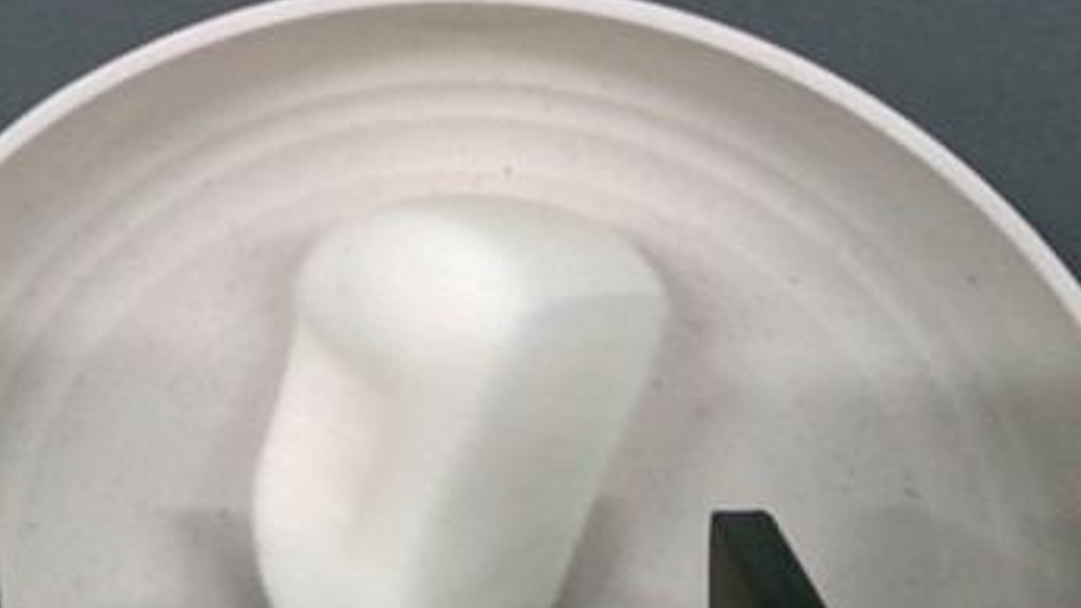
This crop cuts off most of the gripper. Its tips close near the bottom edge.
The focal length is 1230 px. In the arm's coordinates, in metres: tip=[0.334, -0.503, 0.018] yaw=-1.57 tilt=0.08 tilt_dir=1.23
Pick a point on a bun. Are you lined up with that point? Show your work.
Bun: at (452, 442)
Where the gripper would land: (371, 555)
Gap right in the picture ≈ 0.012 m
Gap up in the picture ≈ 0.017 m
Picture right, in the arm's axes = (cos(yaw), sin(yaw)) = (cos(-1.57), sin(-1.57)) = (0.001, -1.000)
Picture up, in the arm's axes = (-sin(yaw), cos(yaw)) = (1.000, 0.001)
Move = gap right × picture right + gap up × picture up = 0.012 × (0.001, -1.000) + 0.017 × (1.000, 0.001) = (0.017, -0.012) m
Goal = tip + move = (0.334, -0.503) + (0.017, -0.012) = (0.351, -0.515) m
Length of the move = √(0.017² + (-0.012)²) = 0.021 m
Lined up (within 0.02 m)? 0.021 ≥ 0.02, so no
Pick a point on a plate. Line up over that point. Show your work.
Plate: at (48, 281)
Where the gripper would land: (371, 555)
Gap right in the picture ≈ -0.047 m
Gap up in the picture ≈ 0.040 m
Picture right, in the arm's axes = (cos(yaw), sin(yaw)) = (cos(-1.57), sin(-1.57)) = (0.001, -1.000)
Picture up, in the arm's axes = (-sin(yaw), cos(yaw)) = (1.000, 0.001)
Move = gap right × picture right + gap up × picture up = -0.047 × (0.001, -1.000) + 0.040 × (1.000, 0.001) = (0.040, 0.047) m
Goal = tip + move = (0.334, -0.503) + (0.040, 0.047) = (0.374, -0.456) m
Length of the move = √(0.040² + 0.047²) = 0.062 m
Lined up already (within 0.02 m)? 0.062 ≥ 0.02, so no
